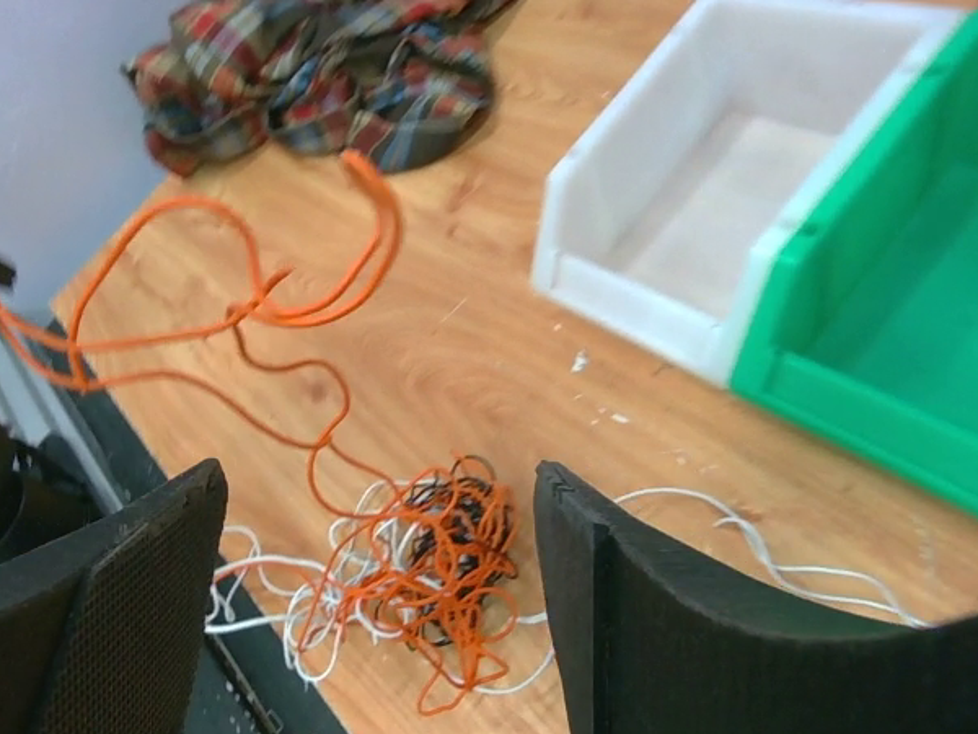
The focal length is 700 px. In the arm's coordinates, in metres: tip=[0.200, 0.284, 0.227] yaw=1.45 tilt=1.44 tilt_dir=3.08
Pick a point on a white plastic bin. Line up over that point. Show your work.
White plastic bin: at (696, 172)
Spot straight below the gripper: (597, 661)
Gap right in the image ≈ 0.098 m
Gap up in the image ≈ 0.262 m
Image right, in the arm's axes = (cos(yaw), sin(yaw)) = (cos(1.45), sin(1.45)) = (0.121, 0.993)
Image up, in the arm's axes = (-sin(yaw), cos(yaw)) = (-0.993, 0.121)
Move = gap right × image right + gap up × image up = 0.098 × (0.121, 0.993) + 0.262 × (-0.993, 0.121) = (-0.248, 0.129) m
New position = tip + move = (0.200, 0.284) + (-0.248, 0.129) = (-0.048, 0.413) m
Distance to move = √((-0.248)² + 0.129²) = 0.280 m
Lined up to begin with (within 0.02 m)? 0.280 ≥ 0.02, so no
